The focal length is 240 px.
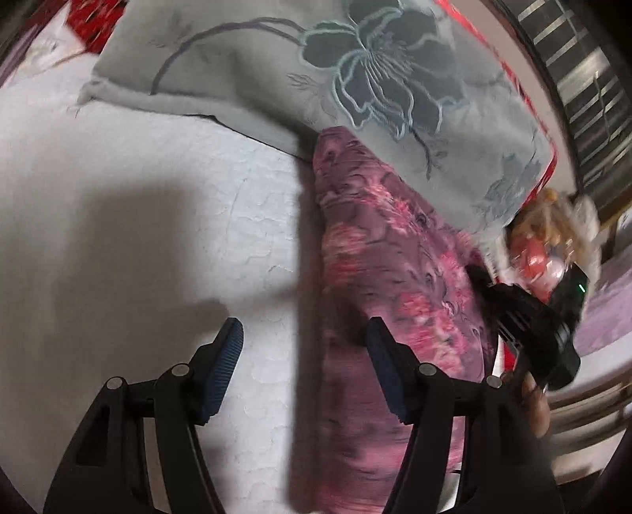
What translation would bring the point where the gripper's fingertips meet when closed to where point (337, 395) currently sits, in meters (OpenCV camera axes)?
(0.017, 0.042, -0.006)

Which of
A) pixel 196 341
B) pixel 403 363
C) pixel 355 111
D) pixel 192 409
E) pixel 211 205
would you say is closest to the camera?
pixel 192 409

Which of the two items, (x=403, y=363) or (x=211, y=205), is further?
(x=211, y=205)

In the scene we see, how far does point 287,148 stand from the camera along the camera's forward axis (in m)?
0.248

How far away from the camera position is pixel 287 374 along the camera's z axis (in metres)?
0.158

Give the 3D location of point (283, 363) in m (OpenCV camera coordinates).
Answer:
(-0.017, 0.071, 0.159)

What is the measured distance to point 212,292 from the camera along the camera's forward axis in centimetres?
15.7

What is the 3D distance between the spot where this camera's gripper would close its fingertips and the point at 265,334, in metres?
0.046

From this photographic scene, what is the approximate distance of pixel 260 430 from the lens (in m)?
0.130

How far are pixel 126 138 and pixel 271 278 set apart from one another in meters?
0.192

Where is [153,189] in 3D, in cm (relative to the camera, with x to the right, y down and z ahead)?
(-12.0, -5.6, 15.9)

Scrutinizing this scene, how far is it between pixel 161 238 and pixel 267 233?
84 mm

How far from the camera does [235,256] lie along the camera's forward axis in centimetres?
17.5

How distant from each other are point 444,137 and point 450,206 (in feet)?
0.386

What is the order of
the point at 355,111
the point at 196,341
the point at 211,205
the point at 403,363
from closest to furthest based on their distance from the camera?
the point at 403,363, the point at 196,341, the point at 211,205, the point at 355,111

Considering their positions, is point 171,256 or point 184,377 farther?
point 171,256

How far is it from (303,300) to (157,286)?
0.359 ft

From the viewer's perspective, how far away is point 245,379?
0.464ft

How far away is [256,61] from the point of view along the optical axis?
0.568ft

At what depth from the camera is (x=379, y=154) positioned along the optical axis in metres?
0.261

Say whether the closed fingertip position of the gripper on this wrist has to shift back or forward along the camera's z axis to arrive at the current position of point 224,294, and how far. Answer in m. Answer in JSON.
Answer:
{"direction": "forward", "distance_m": 0.030}

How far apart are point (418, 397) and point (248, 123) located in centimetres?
27.2

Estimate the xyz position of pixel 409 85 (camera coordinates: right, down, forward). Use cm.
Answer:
(11.7, -20.0, 20.8)

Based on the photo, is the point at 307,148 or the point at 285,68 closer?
the point at 285,68

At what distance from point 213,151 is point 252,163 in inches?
1.57

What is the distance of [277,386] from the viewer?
0.491 ft

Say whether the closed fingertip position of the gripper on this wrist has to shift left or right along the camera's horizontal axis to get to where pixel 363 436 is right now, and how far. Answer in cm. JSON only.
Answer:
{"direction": "right", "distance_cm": 3.1}
